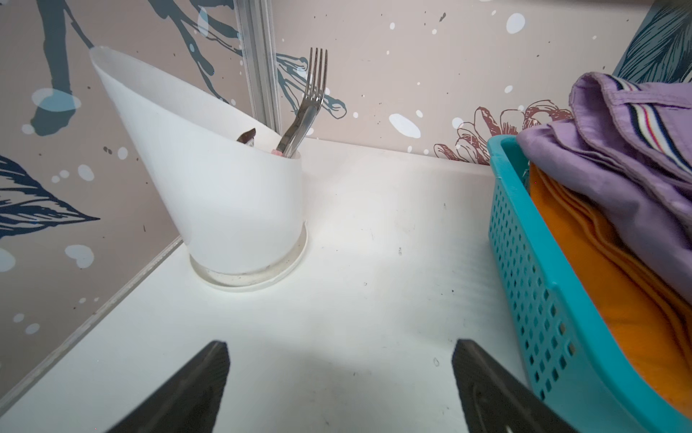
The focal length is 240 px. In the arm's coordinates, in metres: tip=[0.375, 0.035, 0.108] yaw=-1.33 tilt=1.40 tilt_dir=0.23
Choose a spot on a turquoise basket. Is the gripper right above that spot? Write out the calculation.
Turquoise basket: pixel (585, 379)
Spot straight below the gripper: (336, 432)
Error right in the image ~ 0.114 m
Error up in the image ~ 0.001 m
Image right, in the arm's axes = (cos(yaw), sin(yaw)) = (cos(-1.33), sin(-1.33)) = (0.238, -0.971)
Image up, in the arm's axes = (-sin(yaw), cos(yaw)) = (0.971, 0.238)
Move = error right * image right + error up * image up = 0.114 * (0.238, -0.971) + 0.001 * (0.971, 0.238) = (0.028, -0.110) m
Goal = tip + move = (0.375, 0.035) + (0.028, -0.110) = (0.403, -0.075) m
Length of the move = sqrt(0.028**2 + (-0.110)**2) = 0.114 m
Lined up (within 0.02 m)? 0.114 >= 0.02, so no
